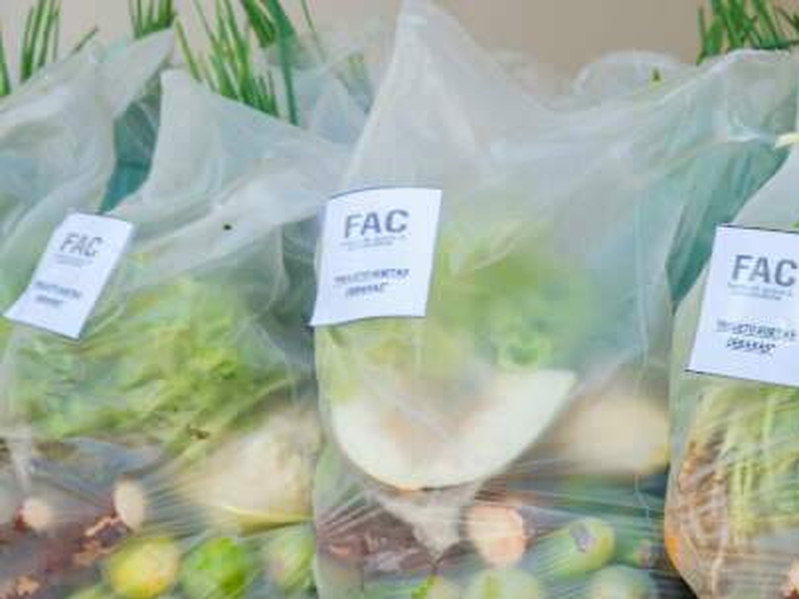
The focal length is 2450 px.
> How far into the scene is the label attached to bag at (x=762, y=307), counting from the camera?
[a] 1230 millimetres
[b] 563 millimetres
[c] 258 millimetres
a
